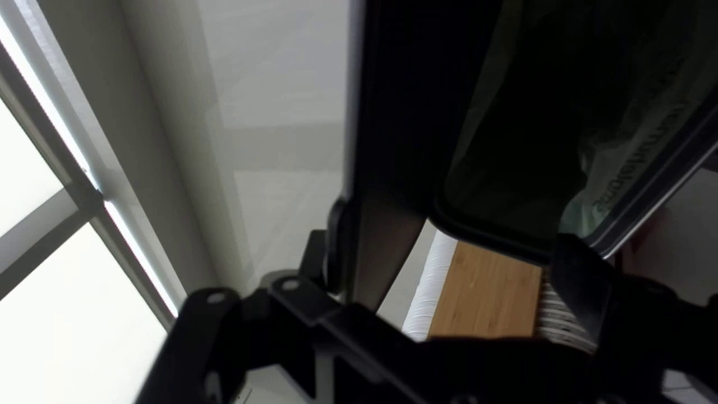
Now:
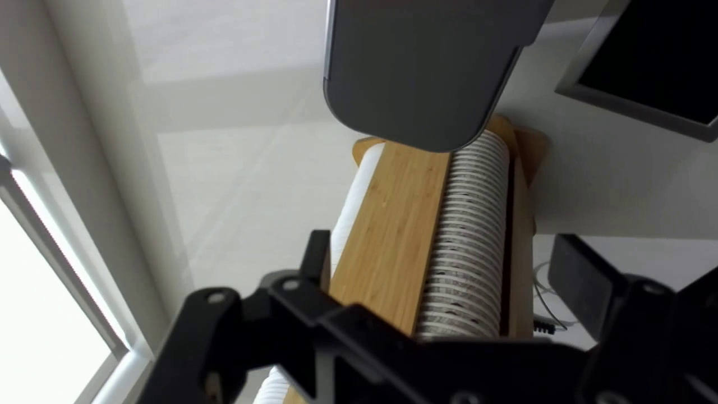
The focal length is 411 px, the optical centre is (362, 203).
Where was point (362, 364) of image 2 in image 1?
on the gripper
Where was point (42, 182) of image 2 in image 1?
[128, 211]
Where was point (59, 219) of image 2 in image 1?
[142, 243]
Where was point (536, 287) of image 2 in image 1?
hidden
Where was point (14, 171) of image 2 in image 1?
[106, 202]
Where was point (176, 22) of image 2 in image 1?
[258, 72]
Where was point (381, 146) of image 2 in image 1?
hidden
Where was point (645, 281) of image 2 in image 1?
on the gripper
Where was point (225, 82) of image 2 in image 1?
[303, 129]
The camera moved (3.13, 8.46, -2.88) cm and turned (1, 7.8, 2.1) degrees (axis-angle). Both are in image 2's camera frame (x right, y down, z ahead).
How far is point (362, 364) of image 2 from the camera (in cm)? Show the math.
In image 1: it moves with the camera, so can't triangulate
Depth by eye ≈ 8.2 cm
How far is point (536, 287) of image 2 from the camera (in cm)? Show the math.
In image 1: hidden, so can't triangulate
Depth by eye ≈ 72.8 cm
